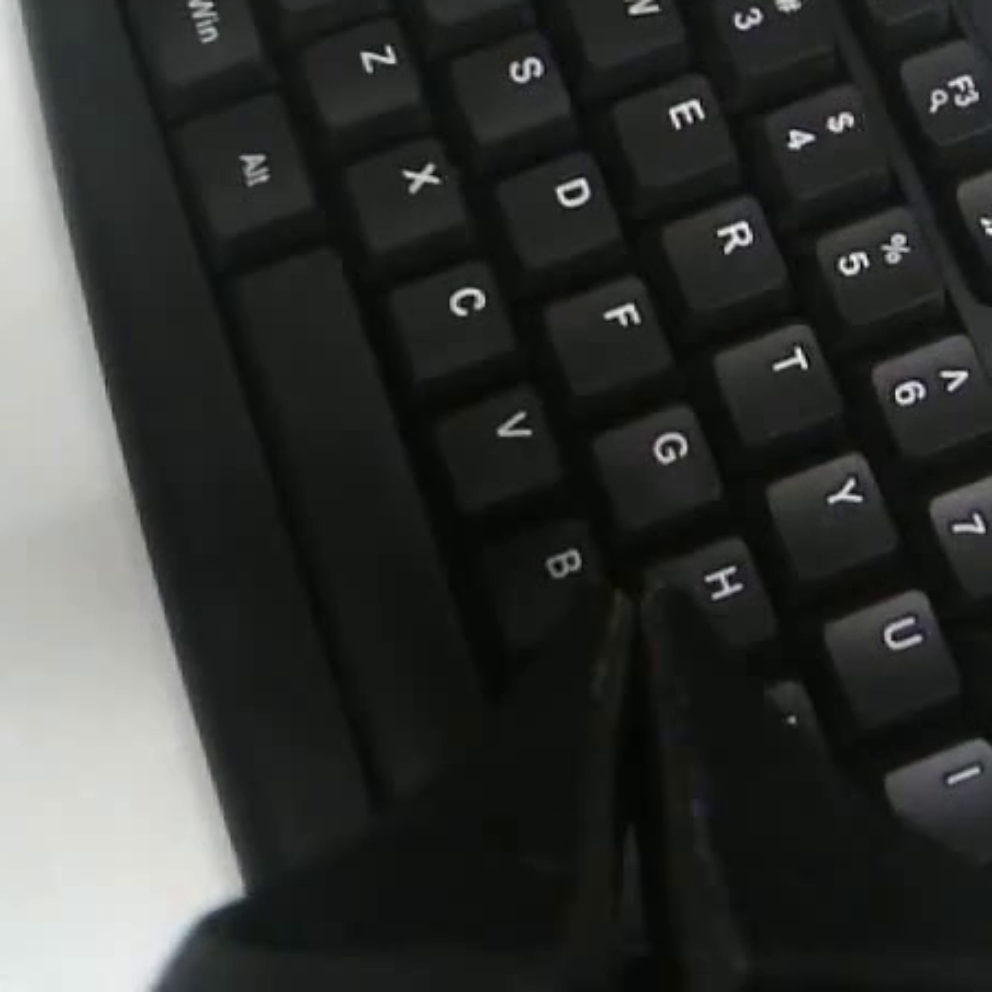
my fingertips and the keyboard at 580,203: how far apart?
2.8 in
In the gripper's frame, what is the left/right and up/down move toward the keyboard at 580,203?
left 0.3 in and up 1.9 in
